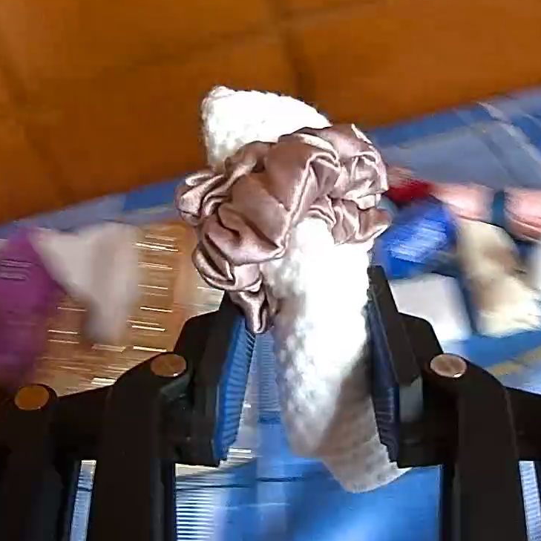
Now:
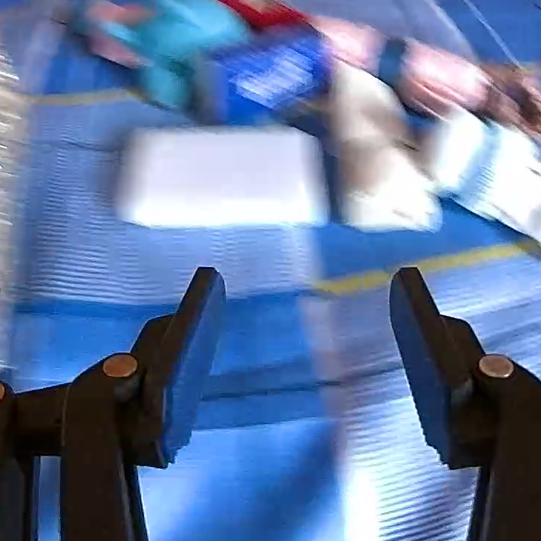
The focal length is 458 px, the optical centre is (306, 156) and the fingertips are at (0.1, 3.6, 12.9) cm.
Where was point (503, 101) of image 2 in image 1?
out of view
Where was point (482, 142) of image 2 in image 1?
out of view
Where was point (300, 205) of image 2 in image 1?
[449, 327]
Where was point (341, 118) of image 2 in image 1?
[468, 261]
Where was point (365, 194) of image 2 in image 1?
[492, 312]
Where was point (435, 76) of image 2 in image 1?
[531, 214]
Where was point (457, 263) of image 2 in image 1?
out of view
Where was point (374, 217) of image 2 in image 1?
[500, 326]
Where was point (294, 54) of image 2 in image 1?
[428, 222]
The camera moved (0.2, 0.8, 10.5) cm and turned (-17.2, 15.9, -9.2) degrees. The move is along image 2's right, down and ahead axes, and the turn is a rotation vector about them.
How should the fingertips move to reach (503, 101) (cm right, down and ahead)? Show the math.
In image 1: out of view, so can't triangulate
Depth by eye: about 29.0 cm
Right of the camera: about 13.5 cm
Down from the camera: about -3.8 cm
Offset = (right, down, depth) - fingertips = (13.5, -3.8, 29.0) - (0.1, 3.6, 12.9) = (13.4, -7.4, 16.1) cm
Between the fingers? no
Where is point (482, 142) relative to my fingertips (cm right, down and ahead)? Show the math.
In image 1: out of view, so can't triangulate
Depth by eye: about 21.9 cm
Right of the camera: about 8.9 cm
Down from the camera: about -0.7 cm
Offset = (right, down, depth) - fingertips = (8.9, -0.7, 21.9) - (0.1, 3.6, 12.9) = (8.8, -4.3, 9.0) cm
Between the fingers? no
